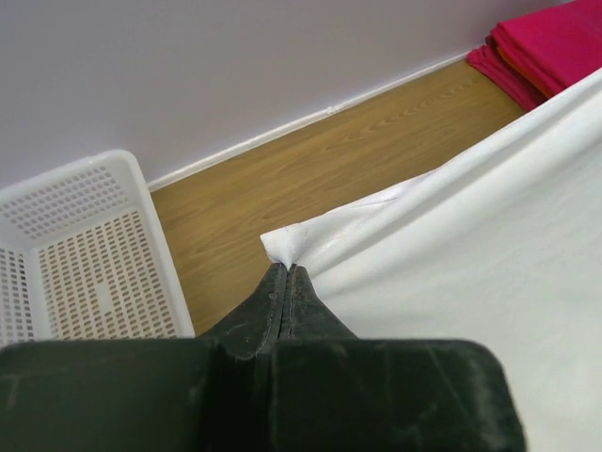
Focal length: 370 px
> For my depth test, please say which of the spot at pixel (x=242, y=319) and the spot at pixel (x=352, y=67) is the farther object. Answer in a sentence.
The spot at pixel (x=352, y=67) is the more distant one.
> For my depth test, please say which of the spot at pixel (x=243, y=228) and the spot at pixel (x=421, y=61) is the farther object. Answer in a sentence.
The spot at pixel (x=421, y=61) is the more distant one.
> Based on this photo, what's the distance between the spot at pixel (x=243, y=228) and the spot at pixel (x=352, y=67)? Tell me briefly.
Looks like 343 mm.
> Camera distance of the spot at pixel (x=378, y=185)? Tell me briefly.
Roughly 627 mm from the viewpoint.
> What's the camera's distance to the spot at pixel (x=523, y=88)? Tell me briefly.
Looks like 671 mm.
